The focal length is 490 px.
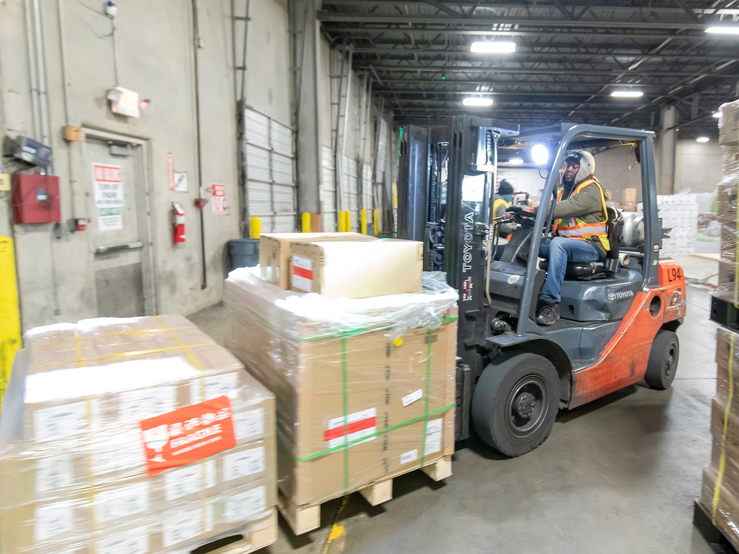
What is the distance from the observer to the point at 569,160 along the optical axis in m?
4.02

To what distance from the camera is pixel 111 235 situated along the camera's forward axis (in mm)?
5649

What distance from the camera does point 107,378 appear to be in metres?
2.07

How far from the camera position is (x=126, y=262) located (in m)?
5.96

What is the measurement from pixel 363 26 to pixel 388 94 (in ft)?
32.7

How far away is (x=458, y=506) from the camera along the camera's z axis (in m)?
2.89

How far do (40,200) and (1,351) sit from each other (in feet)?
4.23

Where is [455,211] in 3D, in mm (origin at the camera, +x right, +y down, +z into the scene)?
(606, -456, 3395)

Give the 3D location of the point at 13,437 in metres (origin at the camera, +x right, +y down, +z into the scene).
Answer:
(-1.29, 0.59, 1.88)

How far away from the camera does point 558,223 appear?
13.7ft

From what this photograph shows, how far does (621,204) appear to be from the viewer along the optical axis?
1660 centimetres

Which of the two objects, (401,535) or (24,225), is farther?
(24,225)

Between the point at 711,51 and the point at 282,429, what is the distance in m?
18.4

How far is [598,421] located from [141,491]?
3.60 metres

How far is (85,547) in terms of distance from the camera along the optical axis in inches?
76.1

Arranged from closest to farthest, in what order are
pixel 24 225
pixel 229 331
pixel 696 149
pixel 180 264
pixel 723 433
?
pixel 723 433
pixel 229 331
pixel 24 225
pixel 180 264
pixel 696 149

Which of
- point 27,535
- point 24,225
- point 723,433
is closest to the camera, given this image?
point 27,535

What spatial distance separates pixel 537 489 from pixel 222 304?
21.9 ft

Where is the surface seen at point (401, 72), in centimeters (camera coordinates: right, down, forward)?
(128, -809, 1933)

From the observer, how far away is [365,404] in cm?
261

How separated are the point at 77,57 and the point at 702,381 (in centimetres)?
725

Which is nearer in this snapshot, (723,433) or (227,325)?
(723,433)

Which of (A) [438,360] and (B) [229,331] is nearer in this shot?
(A) [438,360]
